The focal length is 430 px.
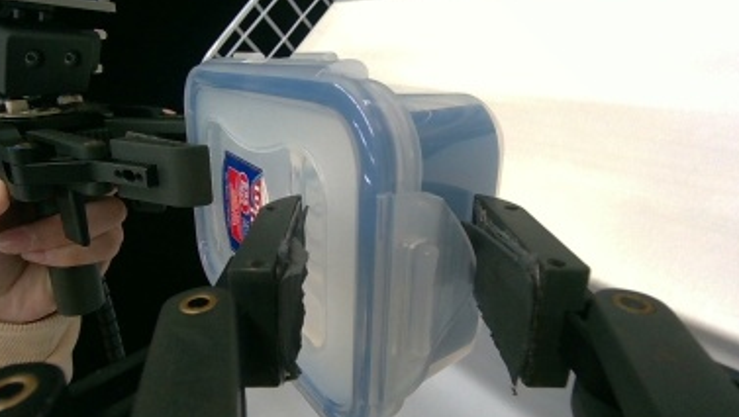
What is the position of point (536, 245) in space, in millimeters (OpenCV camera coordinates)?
(29, 6, 74)

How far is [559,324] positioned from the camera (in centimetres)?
7.0

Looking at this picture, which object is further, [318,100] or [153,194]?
[153,194]

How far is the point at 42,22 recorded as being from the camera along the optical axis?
0.192 metres

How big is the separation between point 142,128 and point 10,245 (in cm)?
7.7

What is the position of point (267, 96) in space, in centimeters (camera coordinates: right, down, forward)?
(-2.6, -2.9, 10.9)

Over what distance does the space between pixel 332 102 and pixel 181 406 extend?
5.9 cm

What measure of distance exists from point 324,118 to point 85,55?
0.603ft

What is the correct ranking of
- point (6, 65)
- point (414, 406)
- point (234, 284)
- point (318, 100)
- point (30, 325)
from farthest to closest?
point (414, 406)
point (30, 325)
point (6, 65)
point (318, 100)
point (234, 284)

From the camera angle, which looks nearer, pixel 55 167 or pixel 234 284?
pixel 234 284

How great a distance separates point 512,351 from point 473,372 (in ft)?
0.942

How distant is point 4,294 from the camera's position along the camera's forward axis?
0.214 m

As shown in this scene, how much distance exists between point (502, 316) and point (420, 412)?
30.2 centimetres

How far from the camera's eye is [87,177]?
153 millimetres

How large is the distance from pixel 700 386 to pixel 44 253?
0.785ft

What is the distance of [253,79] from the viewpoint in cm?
11.6

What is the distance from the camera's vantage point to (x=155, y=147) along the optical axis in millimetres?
150

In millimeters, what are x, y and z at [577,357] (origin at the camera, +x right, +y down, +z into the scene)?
(33, 23, 68)

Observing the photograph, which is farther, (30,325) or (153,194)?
(30,325)

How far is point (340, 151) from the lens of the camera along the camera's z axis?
0.275 ft

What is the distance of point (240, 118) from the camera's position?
135 mm

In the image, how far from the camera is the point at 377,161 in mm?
76

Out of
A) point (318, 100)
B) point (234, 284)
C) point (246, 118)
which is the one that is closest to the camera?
point (234, 284)
